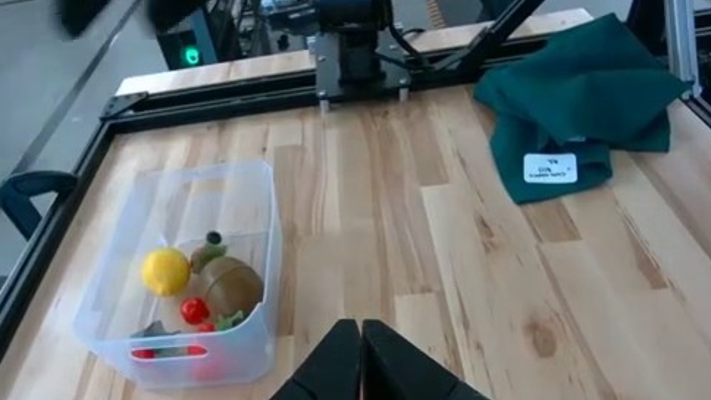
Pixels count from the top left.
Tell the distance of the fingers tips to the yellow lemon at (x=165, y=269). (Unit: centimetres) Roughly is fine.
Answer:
Approximately 35 cm.
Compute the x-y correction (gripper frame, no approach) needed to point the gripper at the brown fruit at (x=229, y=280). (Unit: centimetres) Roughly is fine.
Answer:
9 cm to the left and 10 cm down.
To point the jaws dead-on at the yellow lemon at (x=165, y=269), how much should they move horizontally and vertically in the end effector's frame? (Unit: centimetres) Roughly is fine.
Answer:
15 cm to the left and 10 cm down.
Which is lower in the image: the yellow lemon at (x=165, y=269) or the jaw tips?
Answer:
The jaw tips.
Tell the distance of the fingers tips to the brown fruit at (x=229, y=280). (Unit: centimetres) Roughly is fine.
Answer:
Approximately 31 cm.
